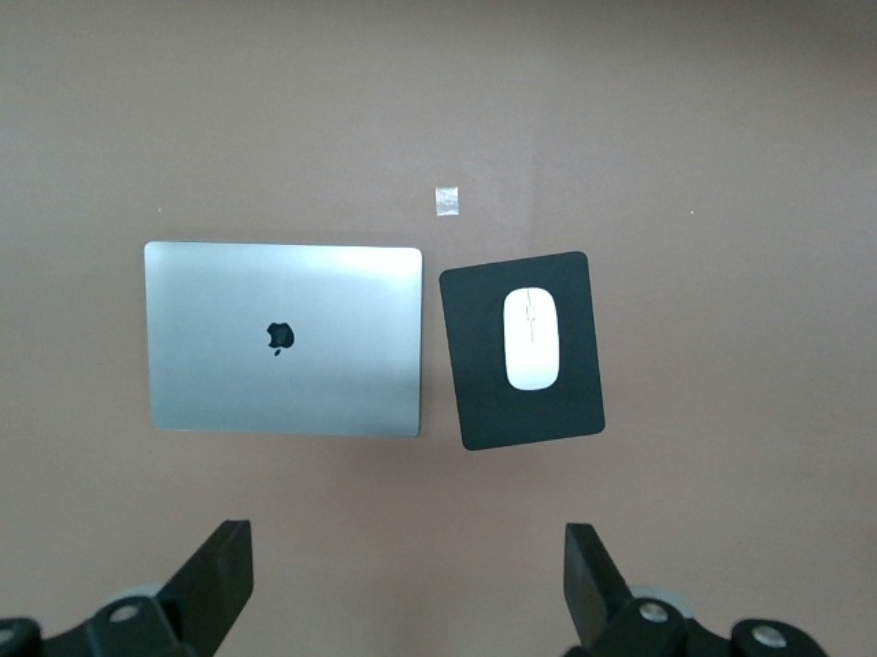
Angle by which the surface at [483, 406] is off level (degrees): 0
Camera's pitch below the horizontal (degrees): 83
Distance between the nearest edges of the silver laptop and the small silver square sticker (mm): 44
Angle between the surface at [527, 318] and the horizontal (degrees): 0
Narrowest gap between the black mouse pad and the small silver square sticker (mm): 57
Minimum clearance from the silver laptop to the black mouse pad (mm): 21
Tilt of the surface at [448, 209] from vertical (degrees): 90
